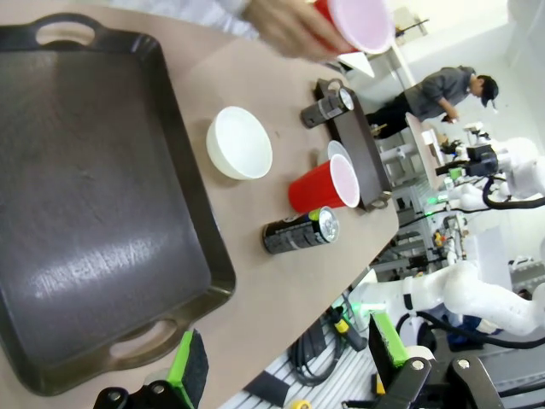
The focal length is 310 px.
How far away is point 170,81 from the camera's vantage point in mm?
383

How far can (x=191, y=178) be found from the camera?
0.391 meters

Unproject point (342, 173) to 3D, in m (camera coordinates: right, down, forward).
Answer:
(0.111, -0.049, 0.484)

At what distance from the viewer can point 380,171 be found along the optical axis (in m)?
0.901

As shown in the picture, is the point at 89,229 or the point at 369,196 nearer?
the point at 89,229

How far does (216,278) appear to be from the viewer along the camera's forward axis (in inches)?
15.59

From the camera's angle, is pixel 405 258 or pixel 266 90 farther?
pixel 405 258

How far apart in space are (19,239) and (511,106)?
15.025 feet

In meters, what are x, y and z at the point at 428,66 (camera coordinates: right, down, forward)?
(1.906, -1.695, 3.199)

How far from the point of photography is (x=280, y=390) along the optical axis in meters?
0.596

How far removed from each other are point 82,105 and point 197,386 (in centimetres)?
33.8

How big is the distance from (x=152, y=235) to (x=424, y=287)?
81.5 cm

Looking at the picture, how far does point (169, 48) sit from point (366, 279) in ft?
2.990

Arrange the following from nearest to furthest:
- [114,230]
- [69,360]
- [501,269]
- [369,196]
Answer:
[69,360] < [114,230] < [369,196] < [501,269]

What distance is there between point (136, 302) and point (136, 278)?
27 mm

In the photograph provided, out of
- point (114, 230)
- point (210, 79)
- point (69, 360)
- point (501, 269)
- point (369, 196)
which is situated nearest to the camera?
point (69, 360)

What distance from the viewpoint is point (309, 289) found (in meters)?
0.545

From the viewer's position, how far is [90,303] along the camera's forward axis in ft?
0.875

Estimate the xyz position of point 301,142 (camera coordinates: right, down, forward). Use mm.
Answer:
(61, -133, 652)

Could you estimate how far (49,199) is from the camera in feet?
0.844

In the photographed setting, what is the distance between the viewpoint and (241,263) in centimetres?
43.7

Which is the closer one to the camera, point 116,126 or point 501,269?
point 116,126

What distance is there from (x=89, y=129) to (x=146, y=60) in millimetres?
146
